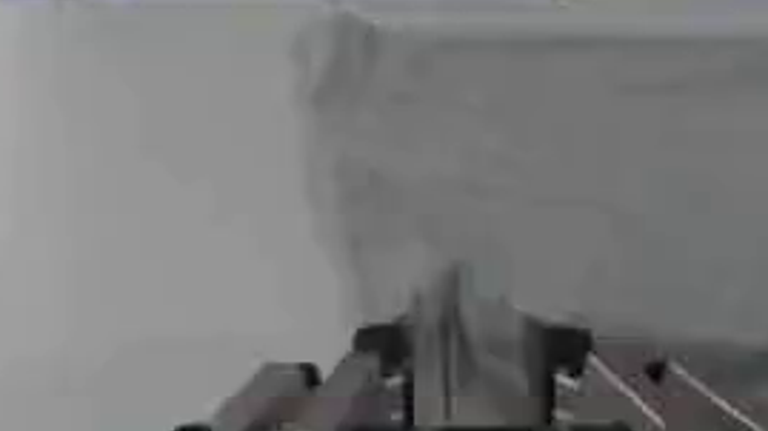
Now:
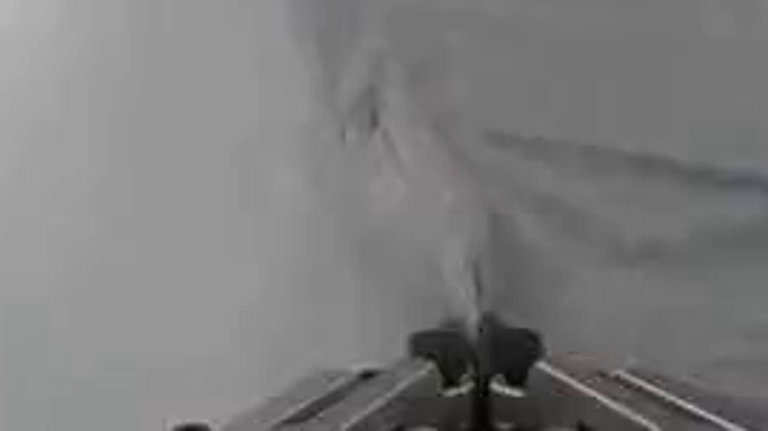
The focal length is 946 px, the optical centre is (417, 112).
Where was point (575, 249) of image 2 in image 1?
out of view
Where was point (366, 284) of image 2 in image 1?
out of view
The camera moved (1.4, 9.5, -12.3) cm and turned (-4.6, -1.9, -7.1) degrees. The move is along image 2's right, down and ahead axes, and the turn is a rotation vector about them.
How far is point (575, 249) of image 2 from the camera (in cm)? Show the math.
In image 1: out of view, so can't triangulate
Depth by eye ≈ 29.0 cm
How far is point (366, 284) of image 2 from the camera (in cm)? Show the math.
In image 1: out of view, so can't triangulate
Depth by eye ≈ 28.3 cm
